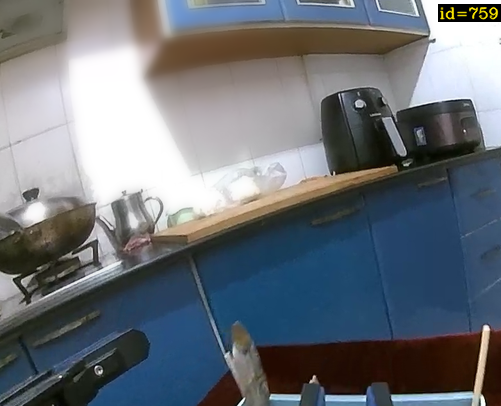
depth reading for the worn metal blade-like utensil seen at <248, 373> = 29.7 cm
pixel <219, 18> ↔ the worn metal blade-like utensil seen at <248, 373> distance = 101.0 cm
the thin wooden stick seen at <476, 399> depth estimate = 20.0 cm
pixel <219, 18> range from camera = 104.6 cm
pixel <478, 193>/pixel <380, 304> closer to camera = Pixel <380, 304>
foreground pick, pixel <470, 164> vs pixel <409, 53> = Pixel <470, 164>
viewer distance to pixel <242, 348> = 30.4 cm
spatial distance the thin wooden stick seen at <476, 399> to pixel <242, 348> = 18.5 cm
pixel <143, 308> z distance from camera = 73.1 cm
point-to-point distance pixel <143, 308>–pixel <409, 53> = 151.7 cm
